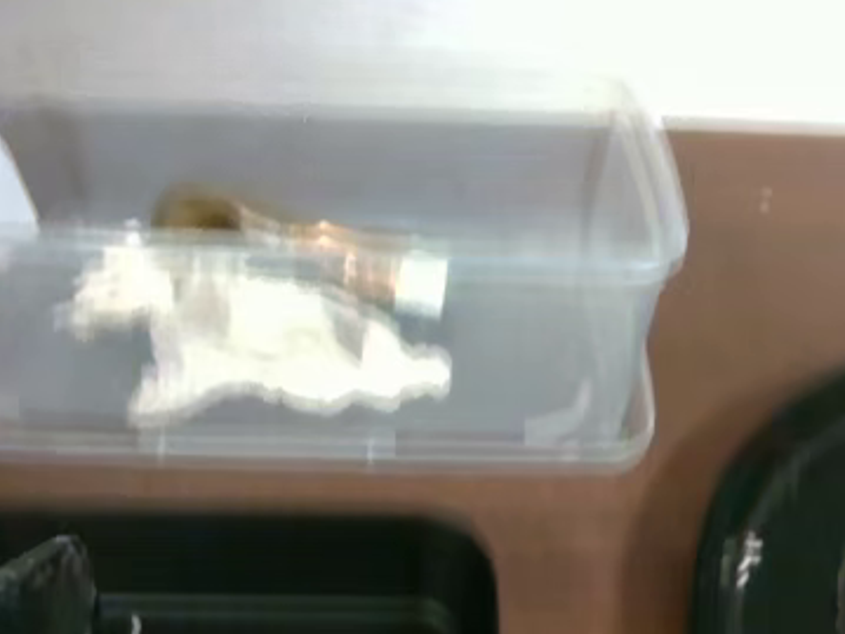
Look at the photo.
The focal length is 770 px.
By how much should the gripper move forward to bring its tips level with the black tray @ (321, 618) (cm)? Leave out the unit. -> 11.0
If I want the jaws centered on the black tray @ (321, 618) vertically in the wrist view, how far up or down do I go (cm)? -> down 13.2
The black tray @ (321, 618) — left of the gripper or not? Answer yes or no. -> Yes.
